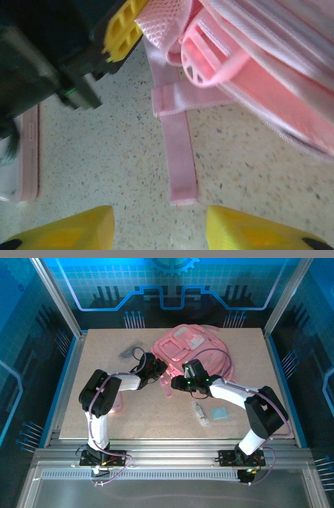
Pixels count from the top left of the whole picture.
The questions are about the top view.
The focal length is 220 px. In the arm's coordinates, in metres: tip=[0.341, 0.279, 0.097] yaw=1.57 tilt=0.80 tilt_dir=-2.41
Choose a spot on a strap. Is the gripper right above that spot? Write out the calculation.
Strap: at (177, 151)
Going straight down, the gripper lands at: (225, 191)
Error right in the picture ≈ -0.040 m
Error up in the picture ≈ 0.031 m
Picture right, in the arm's axes = (cos(yaw), sin(yaw)) = (cos(1.57), sin(1.57)) = (0.001, 1.000)
Picture up, in the arm's axes = (-sin(yaw), cos(yaw)) = (-1.000, 0.001)
Move = error right × picture right + error up × picture up = -0.040 × (0.001, 1.000) + 0.031 × (-1.000, 0.001) = (-0.031, -0.040) m
Goal = tip + move = (0.341, 0.279) + (-0.031, -0.040) = (0.310, 0.239) m
Length of the move = √((-0.031)² + (-0.040)²) = 0.051 m
Lined up (within 0.02 m)? 0.051 ≥ 0.02, so no
